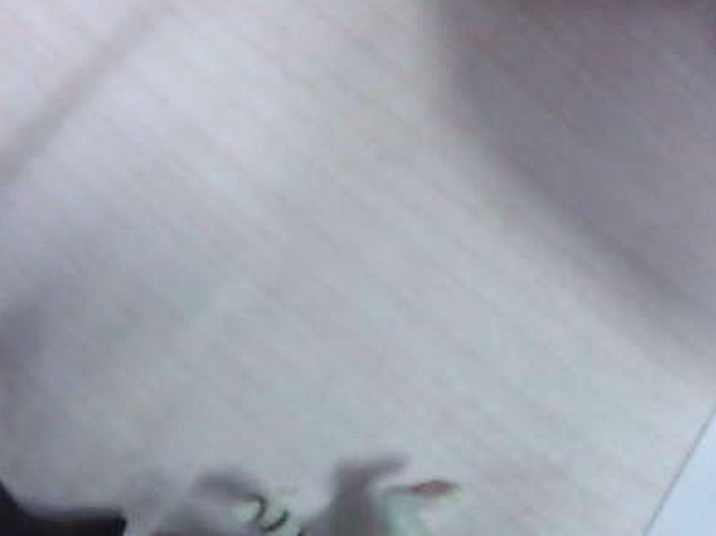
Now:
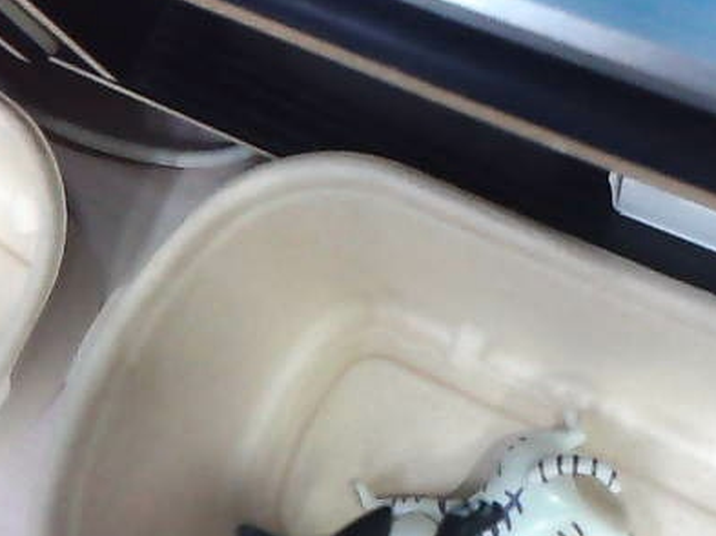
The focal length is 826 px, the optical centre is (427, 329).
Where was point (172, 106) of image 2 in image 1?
out of view
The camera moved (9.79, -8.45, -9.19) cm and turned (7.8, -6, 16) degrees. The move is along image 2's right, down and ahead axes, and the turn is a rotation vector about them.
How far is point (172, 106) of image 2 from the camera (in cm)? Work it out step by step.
Match in image 1: out of view, so can't triangulate
Depth ~ 18.3 cm
